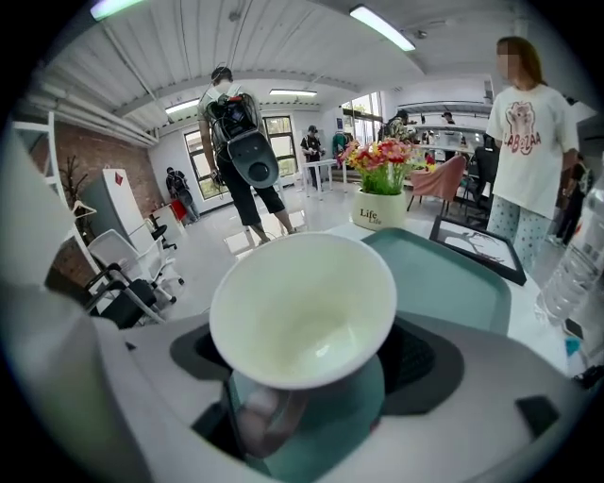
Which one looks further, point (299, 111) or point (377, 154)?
point (299, 111)

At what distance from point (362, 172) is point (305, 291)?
10.60 inches

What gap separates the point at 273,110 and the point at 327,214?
13.020 feet

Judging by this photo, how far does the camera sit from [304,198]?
3.00 m

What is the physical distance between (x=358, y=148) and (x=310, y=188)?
3634mm

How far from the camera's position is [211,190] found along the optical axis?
3524 millimetres

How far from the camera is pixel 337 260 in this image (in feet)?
0.32

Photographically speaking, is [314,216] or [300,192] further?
[300,192]

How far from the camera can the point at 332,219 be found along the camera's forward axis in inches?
77.54

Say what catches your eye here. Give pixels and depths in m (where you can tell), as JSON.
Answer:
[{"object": "white cup", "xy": [303, 307]}, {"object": "flower pot", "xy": [377, 216], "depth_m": 0.271}, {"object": "green tray", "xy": [454, 282]}]

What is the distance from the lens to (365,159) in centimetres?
22.9

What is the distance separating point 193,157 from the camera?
2988 millimetres

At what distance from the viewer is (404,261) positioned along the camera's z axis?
0.646 ft

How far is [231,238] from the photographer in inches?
81.28

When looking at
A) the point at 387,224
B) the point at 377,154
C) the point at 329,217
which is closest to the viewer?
the point at 377,154

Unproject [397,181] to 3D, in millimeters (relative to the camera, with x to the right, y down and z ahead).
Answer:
(186, -121, 247)

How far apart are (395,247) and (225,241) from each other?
7.438 feet

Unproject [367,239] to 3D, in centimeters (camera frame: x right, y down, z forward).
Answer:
(11.3, -0.5, 24.7)
